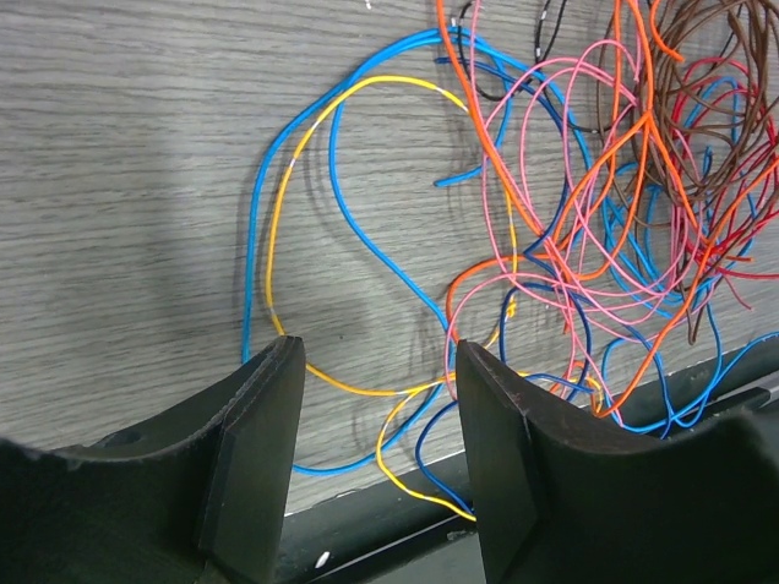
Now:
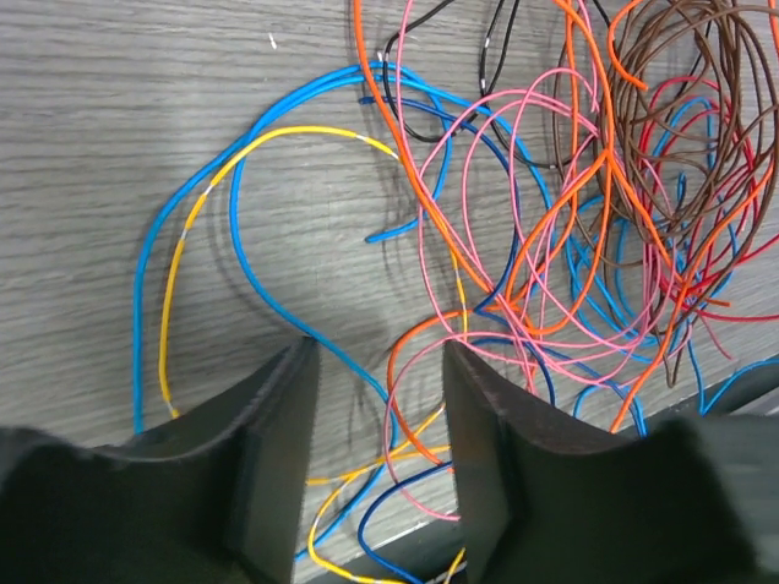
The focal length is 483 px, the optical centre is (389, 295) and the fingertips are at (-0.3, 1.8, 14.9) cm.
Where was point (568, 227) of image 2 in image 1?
[605, 188]
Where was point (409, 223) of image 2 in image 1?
[470, 172]
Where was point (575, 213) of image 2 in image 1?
[612, 175]
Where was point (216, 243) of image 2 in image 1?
[313, 174]
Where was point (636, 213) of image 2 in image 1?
[667, 177]
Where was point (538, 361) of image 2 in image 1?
[576, 307]
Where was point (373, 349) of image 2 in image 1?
[435, 282]
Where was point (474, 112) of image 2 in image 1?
[530, 76]
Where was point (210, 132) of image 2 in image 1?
[314, 78]
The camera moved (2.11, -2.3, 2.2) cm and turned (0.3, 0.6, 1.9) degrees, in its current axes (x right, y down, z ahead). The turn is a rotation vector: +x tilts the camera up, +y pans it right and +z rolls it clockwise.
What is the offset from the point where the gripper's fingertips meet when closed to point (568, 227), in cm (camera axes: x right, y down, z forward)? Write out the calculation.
Match in image 1: (605, 188)
Lens distortion: small
With the camera's turn undone = (605, 188) rotated by (-0.3, -0.6, -1.9) degrees = (595, 184)
Shift in y = 184 − 227 = -43 px
Pixels from centre = 184 − 295 = -111 px
Depth = (focal length × move down − pixels from centre × move ahead) / shift = (483 × (-2.3) − (-111) × 2.2) / (-43) = (-1110.9 − (-244.2)) / (-43) = -866.7 / (-43) = 20.2 cm
Right of the camera = (x − centre x) × depth / focal length = (568 − 389) × 20.2 / 483 = 7.5 cm
Down from the camera = (y − centre y) × depth / focal length = (227 − 295) × 20.2 / 483 = -2.8 cm
From the fingertips = (right, down, depth) − fingertips = (7.5, -2.8, 20.2) − (-0.3, 1.8, 14.9) = (7.8, -4.6, 5.3) cm
If I closed now, would that point be between the fingertips? no
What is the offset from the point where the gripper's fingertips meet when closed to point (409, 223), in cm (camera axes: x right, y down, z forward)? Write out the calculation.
Match in image 1: (470, 172)
Lens distortion: small
With the camera's turn undone = (470, 172) rotated by (-0.3, -0.6, -1.9) degrees = (461, 172)
Shift in x = 461 − 409 = 52 px
Pixels from centre = 461 − 389 = 72 px
Depth = (focal length × move right − pixels from centre × move ahead) / shift = (483 × 2.11 − 72 × 2.2) / 52 = (1019.13 − 158.4) / 52 = 860.73 / 52 = 16.6 cm
Right of the camera = (x − centre x) × depth / focal length = (409 − 389) × 16.6 / 483 = 0.7 cm
Down from the camera = (y − centre y) × depth / focal length = (223 − 295) × 16.6 / 483 = -2.5 cm
From the fingertips = (right, down, depth) − fingertips = (0.7, -2.5, 16.6) − (-0.3, 1.8, 14.9) = (1.0, -4.3, 1.7) cm
If I closed now, would that point be between the fingertips? no
